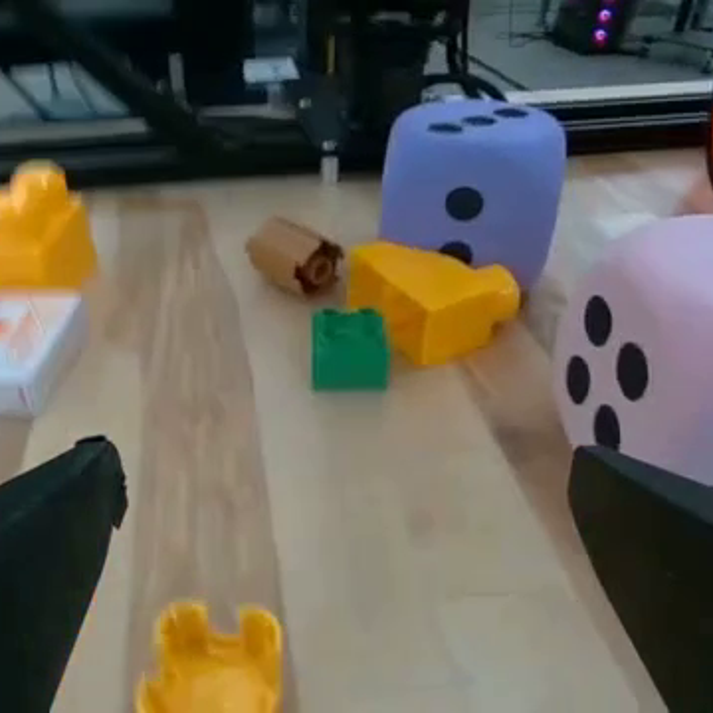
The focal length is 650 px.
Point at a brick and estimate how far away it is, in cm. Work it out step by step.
Position in the image: (212, 654)
Opposite edges: (155, 656), (282, 656)
Span in pixels = 282 - 155 = 127 px
Real span ≈ 3.2 cm
Depth = focal length × real span / span in pixels = 650 × 3.2 / 127 = 16.4 cm
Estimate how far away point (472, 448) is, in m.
0.243
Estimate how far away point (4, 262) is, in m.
0.301
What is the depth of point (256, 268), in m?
0.341
